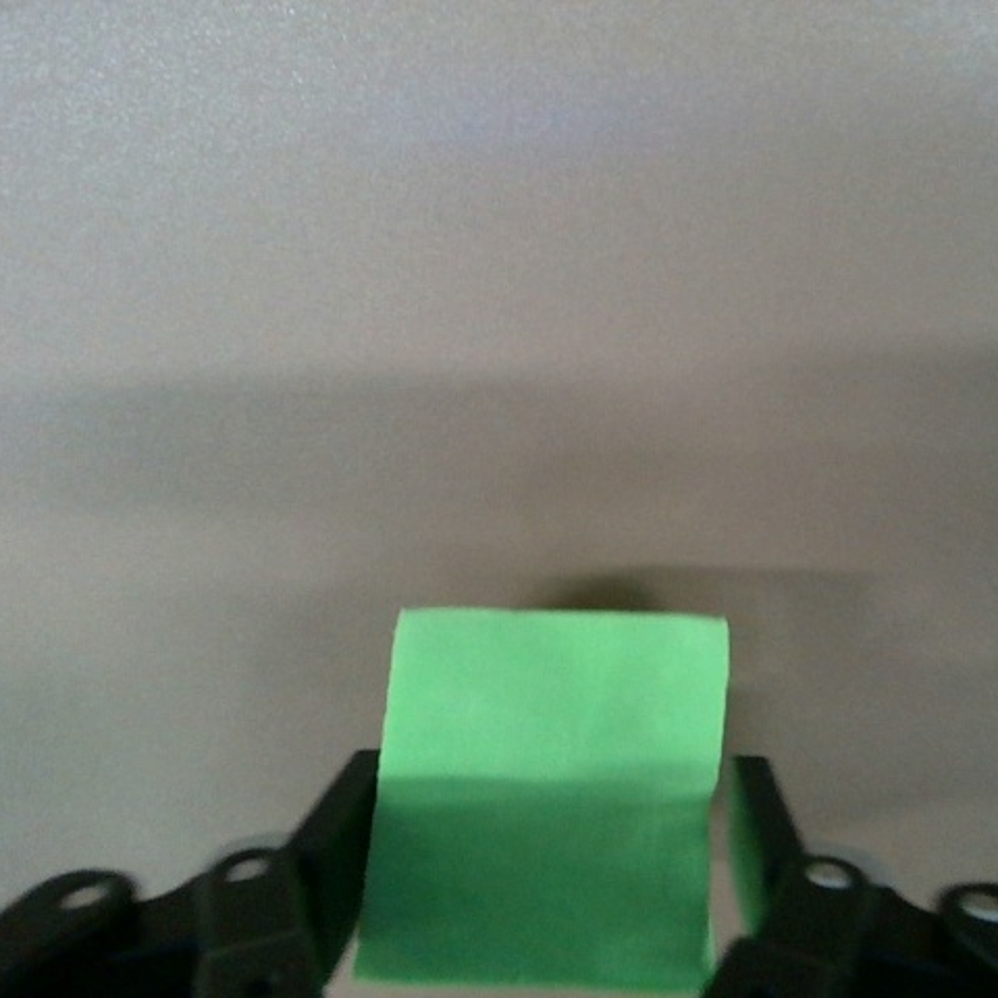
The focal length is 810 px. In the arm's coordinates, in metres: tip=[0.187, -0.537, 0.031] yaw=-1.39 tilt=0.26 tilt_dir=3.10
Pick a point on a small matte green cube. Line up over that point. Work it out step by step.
Small matte green cube: pixel (543, 822)
Going straight down, the gripper lands at: (560, 812)
Offset right in the image ≈ 0.001 m
Offset up in the image ≈ 0.021 m
Image right, in the arm's axes = (cos(yaw), sin(yaw)) = (cos(-1.39), sin(-1.39)) = (0.180, -0.984)
Image up, in the arm's axes = (-sin(yaw), cos(yaw)) = (0.984, 0.180)
Move = offset right * image right + offset up * image up = 0.001 * (0.180, -0.984) + 0.021 * (0.984, 0.180) = (0.021, 0.003) m
Goal = tip + move = (0.187, -0.537) + (0.021, 0.003) = (0.208, -0.534) m
Length of the move = sqrt(0.021^2 + 0.003^2) = 0.021 m
Lined up before moving (within 0.02 m)? 0.021 >= 0.02, so no
